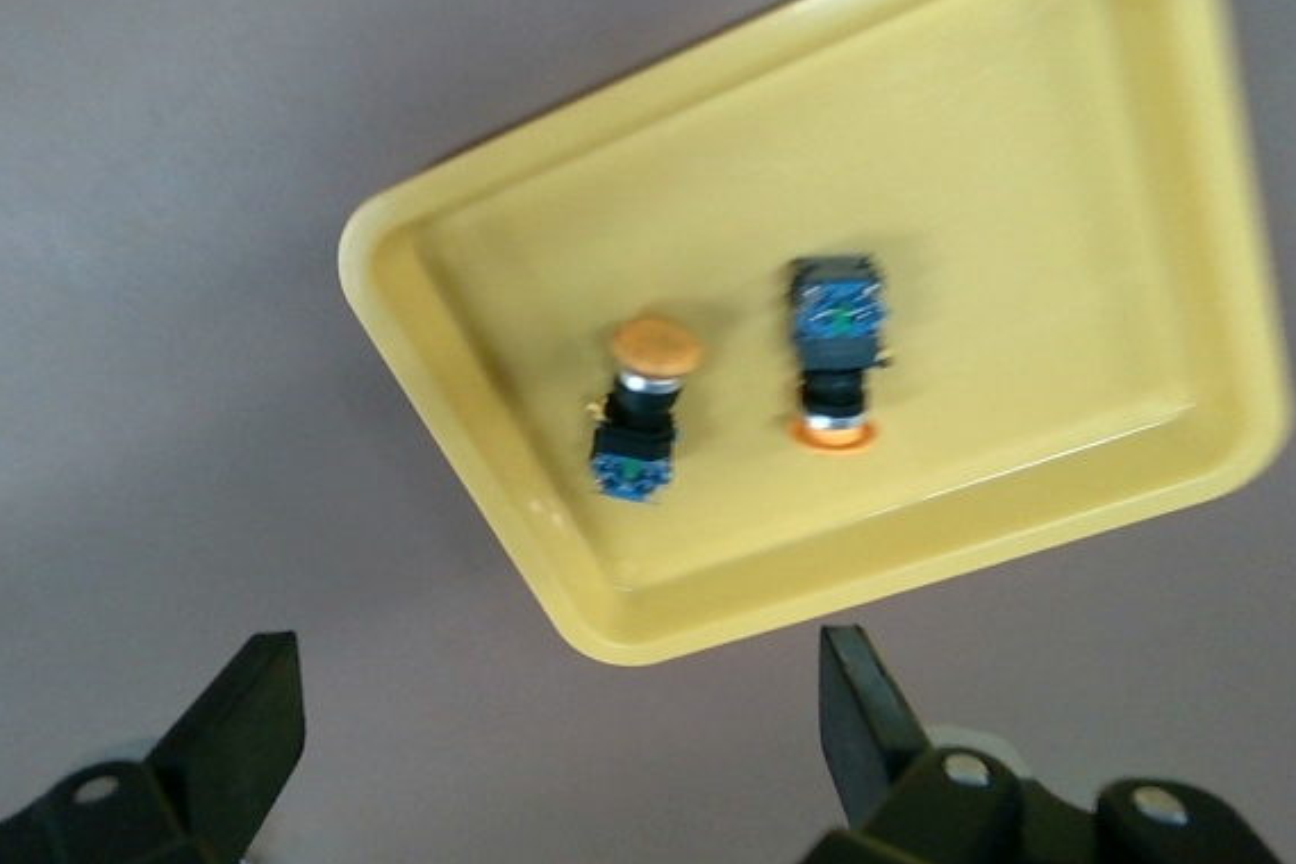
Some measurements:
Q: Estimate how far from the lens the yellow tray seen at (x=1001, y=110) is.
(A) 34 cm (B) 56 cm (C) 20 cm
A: A
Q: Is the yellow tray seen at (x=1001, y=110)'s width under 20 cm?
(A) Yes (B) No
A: B
